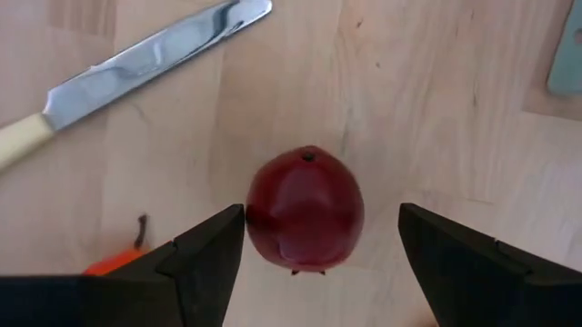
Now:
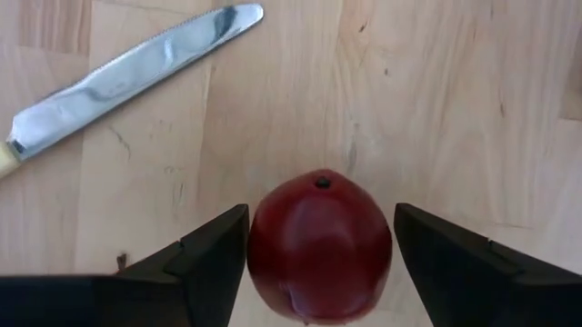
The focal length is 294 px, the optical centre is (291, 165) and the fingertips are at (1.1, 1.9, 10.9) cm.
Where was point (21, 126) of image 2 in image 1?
[55, 100]
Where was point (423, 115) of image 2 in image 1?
[408, 104]
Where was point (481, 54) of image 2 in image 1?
[461, 52]
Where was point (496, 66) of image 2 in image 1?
[473, 63]
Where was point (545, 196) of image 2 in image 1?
[505, 177]
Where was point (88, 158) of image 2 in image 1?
[113, 130]
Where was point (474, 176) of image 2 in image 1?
[448, 158]
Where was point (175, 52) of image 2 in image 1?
[192, 38]
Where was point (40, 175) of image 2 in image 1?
[72, 144]
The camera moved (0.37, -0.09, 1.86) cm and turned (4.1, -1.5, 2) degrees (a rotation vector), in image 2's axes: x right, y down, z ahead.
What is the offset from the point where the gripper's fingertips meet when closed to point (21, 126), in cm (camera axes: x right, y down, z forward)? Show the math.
In image 1: (55, 100)
Lens distortion: small
With the camera's turn undone = (55, 100) rotated by (-4.1, 1.5, -2) degrees = (68, 131)
Parallax in x = 68 − 21 = 47 px
Pixels from centre = 68 − 291 = -223 px
Depth = (focal length × move right − pixels from centre × move ahead) / parallax = (294 × 0.37 − (-223) × 1.86) / 47 = (108.78 − (-414.78)) / 47 = 523.56 / 47 = 11.1 cm
Right of the camera = (x − centre x) × depth / focal length = (21 − 291) × 11.1 / 294 = -10.2 cm
Down from the camera = (y − centre y) × depth / focal length = (126 − 165) × 11.1 / 294 = -1.5 cm
From the fingertips = (right, down, depth) − fingertips = (-10.2, -1.5, 11.1) − (1.1, 1.9, 10.9) = (-11.3, -3.4, 0.2) cm
If I closed now, would that point be between the fingertips? no
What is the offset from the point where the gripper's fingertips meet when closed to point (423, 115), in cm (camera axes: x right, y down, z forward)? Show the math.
In image 1: (408, 104)
Lens distortion: small
With the camera's turn undone = (408, 104) rotated by (-4.1, 1.5, -2) degrees = (414, 121)
Parallax in x = 414 − 423 = -9 px, too small to triangulate
Estimated depth ≈ 11.8 cm
Right of the camera = (x − centre x) × depth / focal length = (423 − 291) × 11.8 / 294 = 5.3 cm
Down from the camera = (y − centre y) × depth / focal length = (115 − 165) × 11.8 / 294 = -2.0 cm
From the fingertips = (right, down, depth) − fingertips = (5.3, -2.0, 11.8) − (1.1, 1.9, 10.9) = (4.2, -3.9, 0.9) cm
If I closed now, would that point be between the fingertips? no
